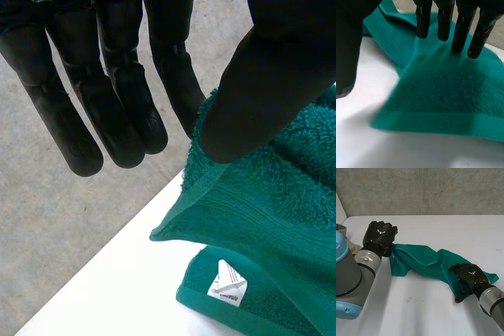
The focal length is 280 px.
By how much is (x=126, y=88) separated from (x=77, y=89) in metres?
0.024

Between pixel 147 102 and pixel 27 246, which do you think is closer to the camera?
pixel 147 102

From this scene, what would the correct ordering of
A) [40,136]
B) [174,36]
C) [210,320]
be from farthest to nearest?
[40,136] > [210,320] > [174,36]

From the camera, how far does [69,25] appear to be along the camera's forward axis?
10.8cm

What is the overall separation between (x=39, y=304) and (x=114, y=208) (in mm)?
282

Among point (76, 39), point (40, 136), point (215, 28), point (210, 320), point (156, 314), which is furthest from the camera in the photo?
point (215, 28)

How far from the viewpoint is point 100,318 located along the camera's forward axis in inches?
16.59

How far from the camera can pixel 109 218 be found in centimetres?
67.1

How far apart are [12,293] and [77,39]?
2.216 feet

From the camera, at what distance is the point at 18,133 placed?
0.592m

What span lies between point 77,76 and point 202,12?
720 mm

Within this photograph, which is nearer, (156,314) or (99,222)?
(156,314)

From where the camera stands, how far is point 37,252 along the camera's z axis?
618 mm

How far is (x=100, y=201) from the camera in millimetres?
663

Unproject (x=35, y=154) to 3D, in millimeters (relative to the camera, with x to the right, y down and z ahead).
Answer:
(-298, -31, 606)

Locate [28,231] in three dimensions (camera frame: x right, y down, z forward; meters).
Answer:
(-0.316, 0.146, 0.610)

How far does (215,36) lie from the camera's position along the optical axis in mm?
744

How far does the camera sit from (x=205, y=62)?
0.739m

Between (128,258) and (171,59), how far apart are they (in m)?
0.452

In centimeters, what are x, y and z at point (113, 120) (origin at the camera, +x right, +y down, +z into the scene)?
(-2.5, -2.2, 12.6)

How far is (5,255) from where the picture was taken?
1.953 feet

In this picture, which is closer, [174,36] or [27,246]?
[174,36]

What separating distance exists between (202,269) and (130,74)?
26.4 cm
